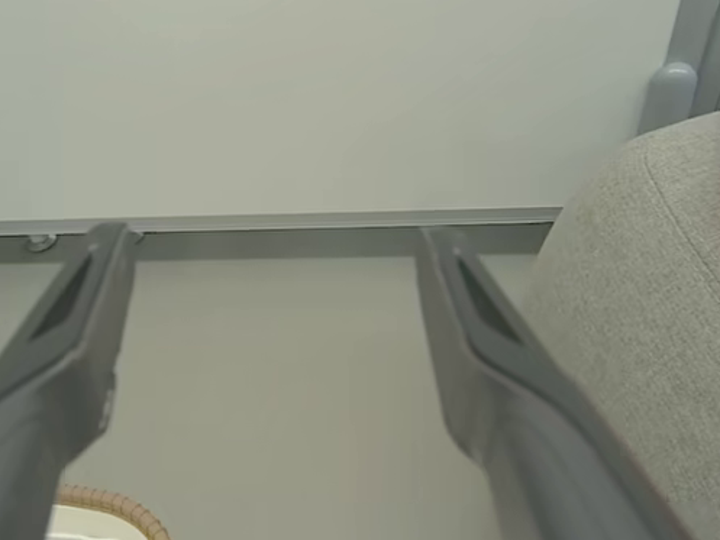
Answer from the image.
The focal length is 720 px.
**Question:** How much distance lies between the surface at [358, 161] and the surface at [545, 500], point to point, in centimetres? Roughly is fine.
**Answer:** 66

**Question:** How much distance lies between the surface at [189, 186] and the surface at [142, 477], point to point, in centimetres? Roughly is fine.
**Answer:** 29

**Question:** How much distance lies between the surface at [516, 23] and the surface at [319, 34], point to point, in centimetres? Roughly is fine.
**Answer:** 17

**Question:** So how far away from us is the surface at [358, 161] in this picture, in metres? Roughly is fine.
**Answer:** 0.72

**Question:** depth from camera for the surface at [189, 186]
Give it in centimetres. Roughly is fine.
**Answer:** 73

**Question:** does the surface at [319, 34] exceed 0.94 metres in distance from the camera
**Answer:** No.

